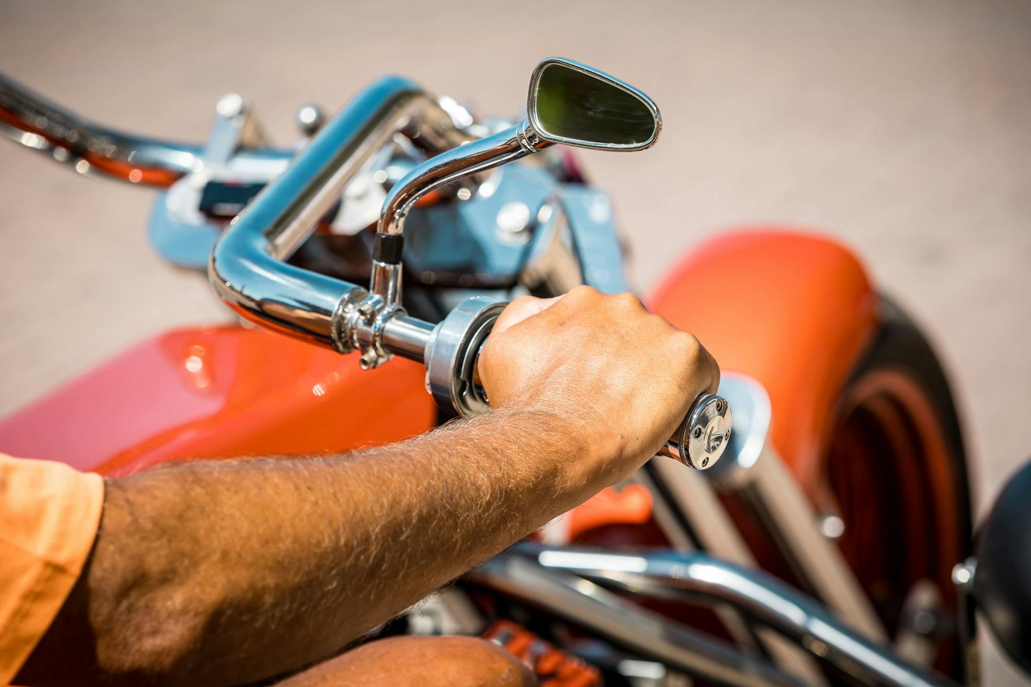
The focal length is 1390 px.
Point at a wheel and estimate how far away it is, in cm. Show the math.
Position in the image: (902, 484)
Edge pixels: (883, 298), (936, 666)
Apparent span = √((936 − 883)² + (666 − 298)²) = 372 px
Actual span ≈ 43.4 cm
Depth = focal length × actual span ÷ apparent span = 1390 × 43.4 ÷ 372 = 162.2 cm
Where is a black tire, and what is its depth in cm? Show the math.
Position in the image: (888, 491)
Edge pixels: (888, 299), (938, 667)
Apparent span = √((938 − 888)² + (667 − 299)²) = 371 px
Actual span ≈ 43.5 cm
Depth = focal length × actual span ÷ apparent span = 1390 × 43.5 ÷ 371 = 163.0 cm
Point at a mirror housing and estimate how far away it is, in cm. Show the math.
Position in the image: (589, 109)
Edge pixels: (530, 89), (660, 131)
Apparent span = √((660 − 530)² + (131 − 89)²) = 137 px
Actual span ≈ 8.4 cm
Depth = focal length × actual span ÷ apparent span = 1390 × 8.4 ÷ 137 = 85.2 cm
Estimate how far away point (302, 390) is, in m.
1.093
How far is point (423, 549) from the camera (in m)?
0.761
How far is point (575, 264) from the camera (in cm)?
109.3
